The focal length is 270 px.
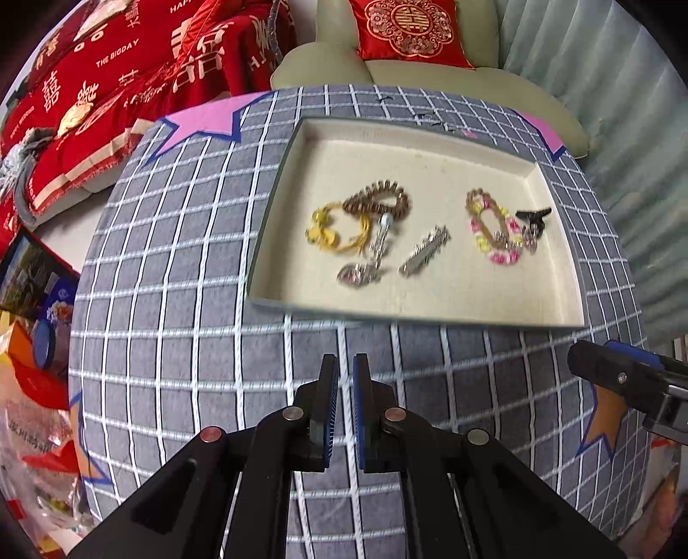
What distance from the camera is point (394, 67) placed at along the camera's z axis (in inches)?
22.41

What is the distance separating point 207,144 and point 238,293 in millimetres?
223

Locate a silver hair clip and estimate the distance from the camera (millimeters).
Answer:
(424,252), 207 millimeters

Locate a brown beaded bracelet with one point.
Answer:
(379, 199)

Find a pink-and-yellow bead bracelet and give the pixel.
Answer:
(494,227)

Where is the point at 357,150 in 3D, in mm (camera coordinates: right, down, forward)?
(11, -155, 257)

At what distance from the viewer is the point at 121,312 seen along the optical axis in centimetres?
18.8

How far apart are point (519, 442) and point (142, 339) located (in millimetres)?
338

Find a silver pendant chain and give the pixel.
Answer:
[375,256]

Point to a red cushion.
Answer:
[410,30]

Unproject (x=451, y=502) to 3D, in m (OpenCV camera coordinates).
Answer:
(0.024, 0.047, 0.043)

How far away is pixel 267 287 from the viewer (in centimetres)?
19.2

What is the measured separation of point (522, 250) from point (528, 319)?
0.239 feet

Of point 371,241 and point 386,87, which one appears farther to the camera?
point 386,87

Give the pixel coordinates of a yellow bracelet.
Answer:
(333, 229)

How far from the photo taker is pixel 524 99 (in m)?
0.53

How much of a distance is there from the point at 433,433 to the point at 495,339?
15.9 centimetres

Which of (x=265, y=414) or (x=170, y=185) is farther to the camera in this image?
(x=170, y=185)

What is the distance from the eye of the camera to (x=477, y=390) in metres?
0.18

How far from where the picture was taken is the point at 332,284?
20.3 centimetres

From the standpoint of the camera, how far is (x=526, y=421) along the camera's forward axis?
6.67 inches

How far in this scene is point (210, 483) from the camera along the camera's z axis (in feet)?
0.15

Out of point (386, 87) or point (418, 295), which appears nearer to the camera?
point (418, 295)
